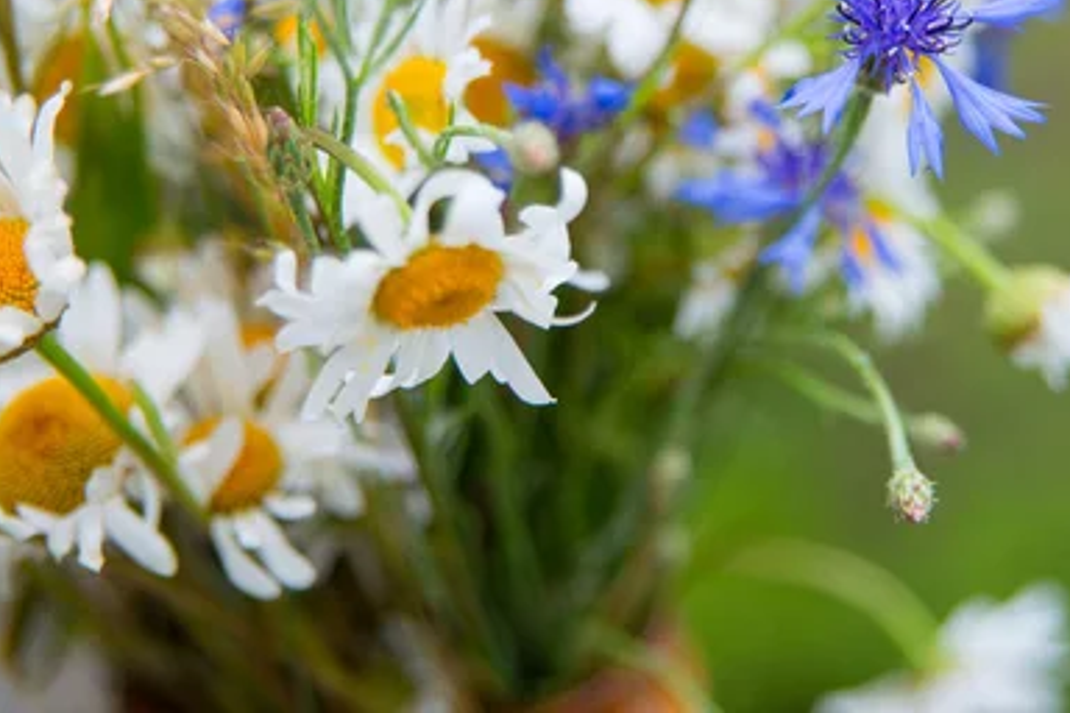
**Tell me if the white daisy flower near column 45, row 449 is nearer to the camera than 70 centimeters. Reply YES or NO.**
YES

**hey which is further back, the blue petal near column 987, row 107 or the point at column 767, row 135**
The point at column 767, row 135

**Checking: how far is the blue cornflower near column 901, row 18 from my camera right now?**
Around 30 centimeters

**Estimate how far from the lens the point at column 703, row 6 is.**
Around 35 centimeters

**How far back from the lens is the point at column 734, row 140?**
Around 35 centimeters

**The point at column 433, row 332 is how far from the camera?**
Around 29 centimeters

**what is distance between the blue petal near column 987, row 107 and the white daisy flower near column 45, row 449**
Around 13 centimeters

